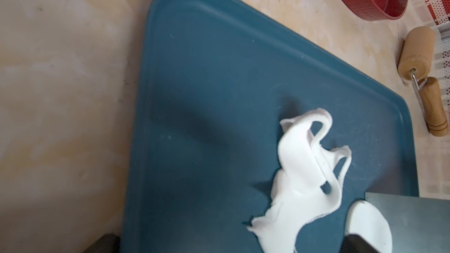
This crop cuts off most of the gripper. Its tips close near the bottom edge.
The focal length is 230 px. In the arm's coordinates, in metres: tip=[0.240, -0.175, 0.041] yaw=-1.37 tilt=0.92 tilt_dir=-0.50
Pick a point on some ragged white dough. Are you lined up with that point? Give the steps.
Ragged white dough: at (299, 200)
Spot straight below the gripper: (195, 234)
Offset right in the picture ≈ 0.077 m
Offset up in the picture ≈ 0.009 m
Picture right, in the arm's axes = (cos(yaw), sin(yaw)) = (cos(-1.37), sin(-1.37)) = (0.199, -0.980)
Picture up, in the arm's axes = (-sin(yaw), cos(yaw)) = (0.980, 0.199)
Move = offset right · picture right + offset up · picture up = 0.077 · (0.199, -0.980) + 0.009 · (0.980, 0.199) = (0.024, -0.074) m
Goal = tip + move = (0.240, -0.175) + (0.024, -0.074) = (0.264, -0.249) m
Length of the move = √(0.024² + (-0.074)²) = 0.078 m
Lined up (within 0.02 m)? 0.078 ≥ 0.02, so no
